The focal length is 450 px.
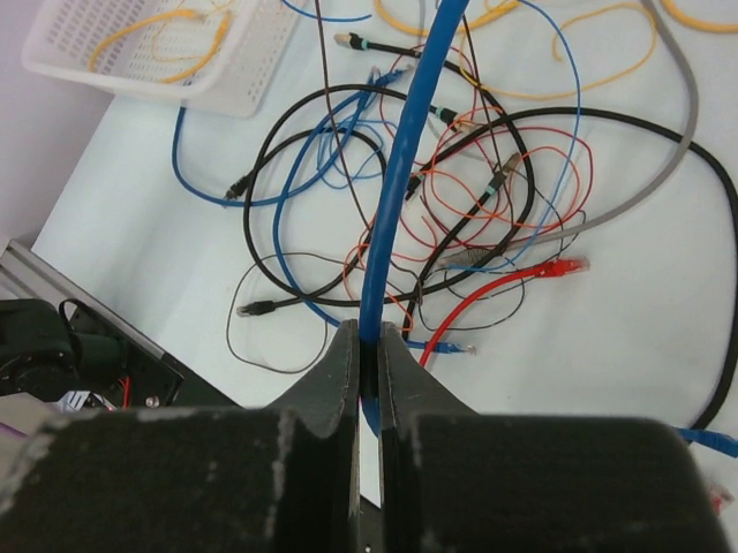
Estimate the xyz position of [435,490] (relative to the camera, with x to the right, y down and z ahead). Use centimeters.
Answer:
(0.4, 1.5, 3.2)

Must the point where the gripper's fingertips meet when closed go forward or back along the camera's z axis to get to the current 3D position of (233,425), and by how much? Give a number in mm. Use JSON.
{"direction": "back", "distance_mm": 116}

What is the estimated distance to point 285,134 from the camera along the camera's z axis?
518 mm

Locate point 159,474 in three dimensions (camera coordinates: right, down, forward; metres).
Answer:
(-0.015, 0.014, 0.031)

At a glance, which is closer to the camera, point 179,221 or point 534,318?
point 534,318

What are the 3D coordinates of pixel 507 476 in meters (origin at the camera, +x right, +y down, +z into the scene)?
(0.009, 0.013, 0.031)

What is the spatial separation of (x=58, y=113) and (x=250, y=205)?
384mm

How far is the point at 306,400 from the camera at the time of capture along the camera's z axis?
0.083m

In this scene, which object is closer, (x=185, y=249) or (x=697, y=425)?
(x=697, y=425)

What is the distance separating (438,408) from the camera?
0.079 meters

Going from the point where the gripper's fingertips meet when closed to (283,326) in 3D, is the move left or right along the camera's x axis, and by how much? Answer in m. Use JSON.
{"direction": "left", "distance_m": 0.091}

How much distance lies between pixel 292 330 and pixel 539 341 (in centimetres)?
23.4

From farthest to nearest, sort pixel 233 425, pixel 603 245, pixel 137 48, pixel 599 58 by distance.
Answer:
pixel 137 48 > pixel 599 58 > pixel 603 245 > pixel 233 425

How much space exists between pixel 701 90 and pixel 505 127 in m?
0.157

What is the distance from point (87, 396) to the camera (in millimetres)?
523

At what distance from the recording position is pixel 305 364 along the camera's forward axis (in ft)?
1.448

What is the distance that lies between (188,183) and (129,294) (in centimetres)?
15.4

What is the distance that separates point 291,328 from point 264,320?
3.4cm

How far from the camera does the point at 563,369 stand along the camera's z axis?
14.09 inches

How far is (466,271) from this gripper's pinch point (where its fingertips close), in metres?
0.261

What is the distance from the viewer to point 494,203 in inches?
16.03

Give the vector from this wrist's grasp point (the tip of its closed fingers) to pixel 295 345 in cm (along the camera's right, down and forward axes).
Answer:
(-7.7, 4.9, 30.0)

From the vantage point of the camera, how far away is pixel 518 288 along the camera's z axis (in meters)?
0.385

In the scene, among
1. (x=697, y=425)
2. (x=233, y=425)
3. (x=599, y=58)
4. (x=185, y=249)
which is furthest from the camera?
(x=185, y=249)

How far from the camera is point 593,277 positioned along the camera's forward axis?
14.39 inches

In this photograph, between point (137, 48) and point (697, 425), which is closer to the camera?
point (697, 425)

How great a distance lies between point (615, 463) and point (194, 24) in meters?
0.735
